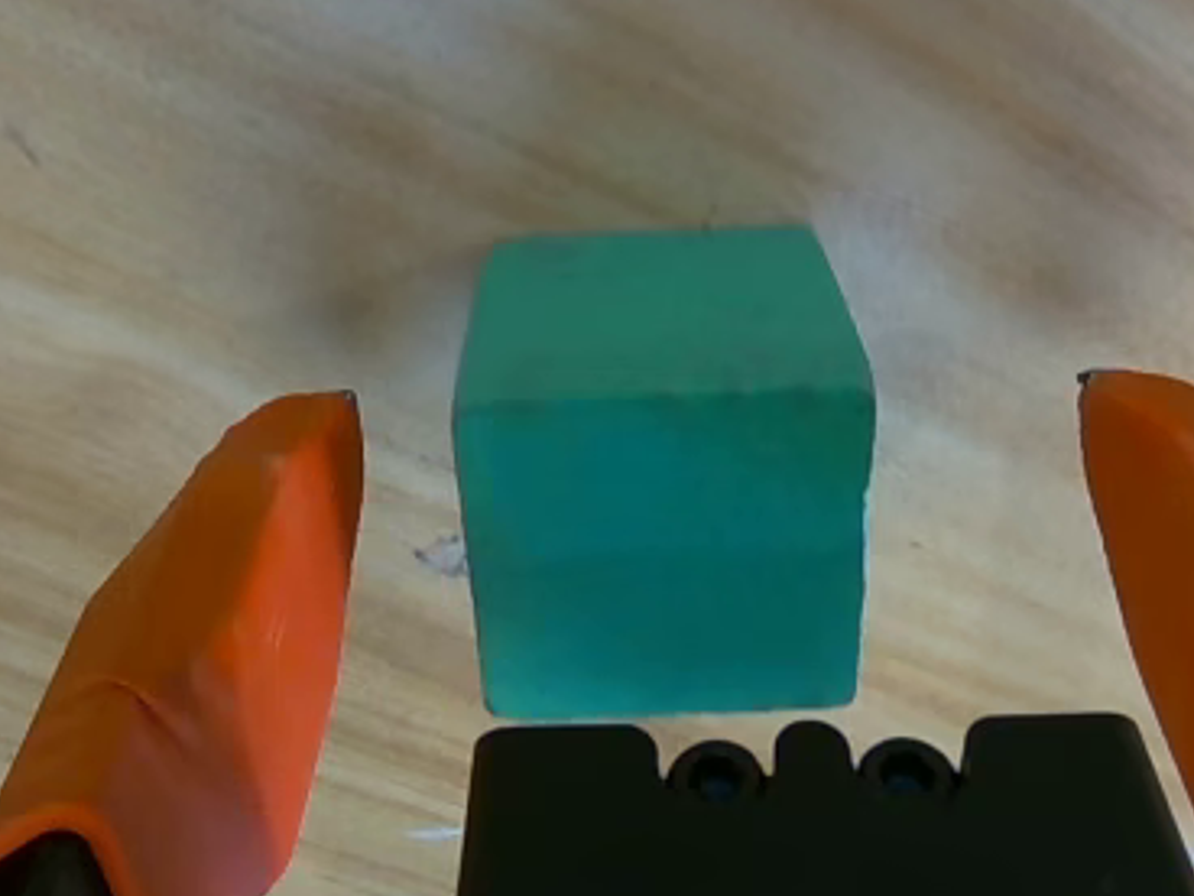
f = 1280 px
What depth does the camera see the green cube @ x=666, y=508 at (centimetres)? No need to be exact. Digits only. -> 13
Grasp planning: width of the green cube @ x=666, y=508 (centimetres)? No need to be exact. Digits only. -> 4
